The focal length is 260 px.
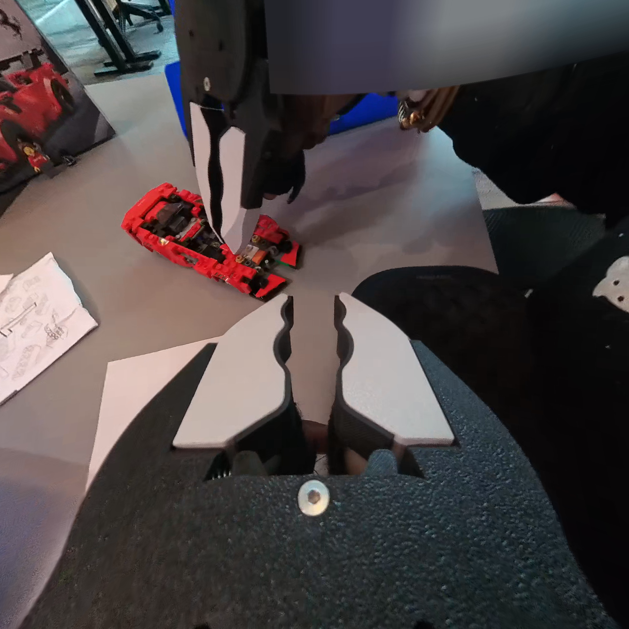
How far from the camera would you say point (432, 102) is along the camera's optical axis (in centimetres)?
15.4

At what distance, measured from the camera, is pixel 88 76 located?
7.783 feet

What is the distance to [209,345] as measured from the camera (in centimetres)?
9.4

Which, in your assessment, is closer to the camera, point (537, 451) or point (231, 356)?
point (231, 356)

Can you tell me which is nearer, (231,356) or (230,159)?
(231,356)

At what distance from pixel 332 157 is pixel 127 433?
31.7cm

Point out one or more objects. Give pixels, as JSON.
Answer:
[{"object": "pale floor", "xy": [51, 30]}]

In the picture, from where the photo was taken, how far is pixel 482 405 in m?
0.071

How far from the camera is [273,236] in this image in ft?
0.749

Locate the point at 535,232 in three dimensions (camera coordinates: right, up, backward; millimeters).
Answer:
(212, 79, -253)

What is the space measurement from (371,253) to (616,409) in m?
0.170

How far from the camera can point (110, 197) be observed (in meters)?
0.324

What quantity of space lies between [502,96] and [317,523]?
0.687 feet

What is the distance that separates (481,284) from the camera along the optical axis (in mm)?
179

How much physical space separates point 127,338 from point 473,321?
0.881 ft

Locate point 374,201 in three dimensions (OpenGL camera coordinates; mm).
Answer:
(58, 110, -257)

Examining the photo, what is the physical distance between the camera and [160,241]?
0.236m

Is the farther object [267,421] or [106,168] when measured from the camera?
[106,168]
